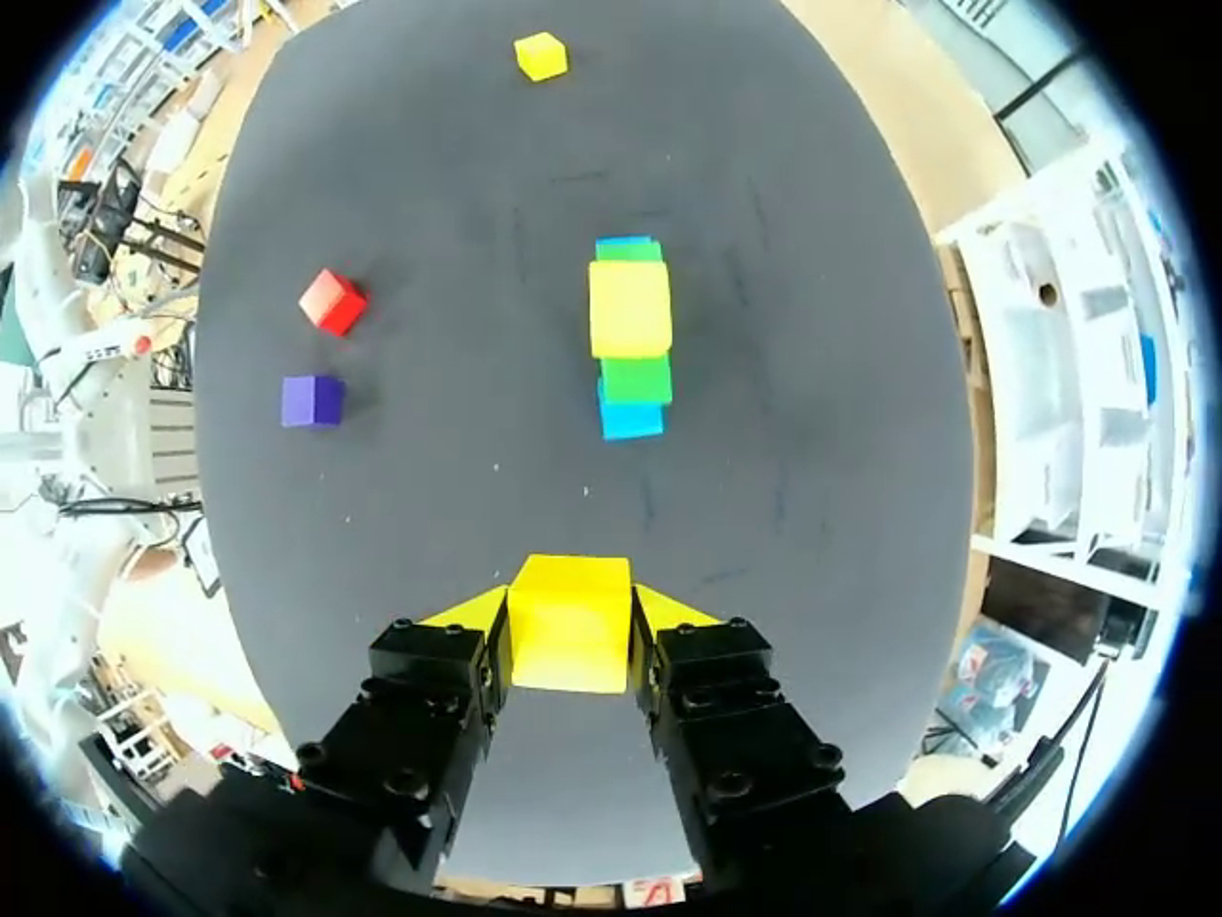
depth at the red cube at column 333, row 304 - 20 centimetres
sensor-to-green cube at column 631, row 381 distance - 17 centimetres
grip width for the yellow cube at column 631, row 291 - 3 centimetres
